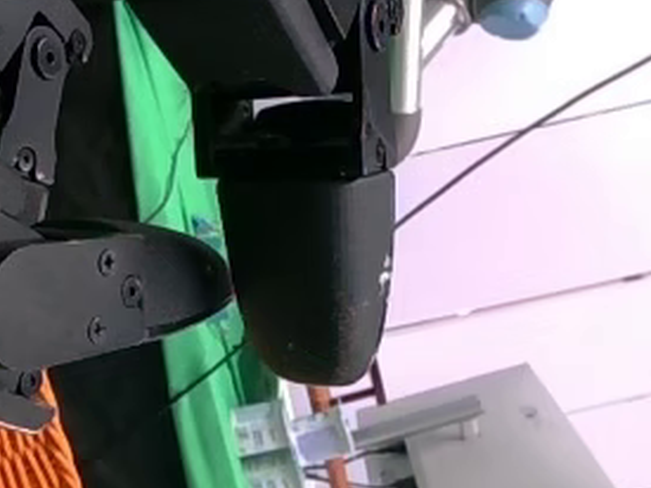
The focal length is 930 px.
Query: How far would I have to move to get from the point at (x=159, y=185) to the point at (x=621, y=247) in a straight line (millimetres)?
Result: The distance is about 1449 millimetres.
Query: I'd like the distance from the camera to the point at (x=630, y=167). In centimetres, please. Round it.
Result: Close to 211 centimetres.
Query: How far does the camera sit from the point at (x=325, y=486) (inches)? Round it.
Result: Approximately 50 inches.
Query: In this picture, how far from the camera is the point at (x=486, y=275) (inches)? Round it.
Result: That's 87 inches.
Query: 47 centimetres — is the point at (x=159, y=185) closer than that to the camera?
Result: No.
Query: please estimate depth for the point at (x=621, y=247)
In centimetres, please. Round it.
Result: Looks like 218 centimetres.
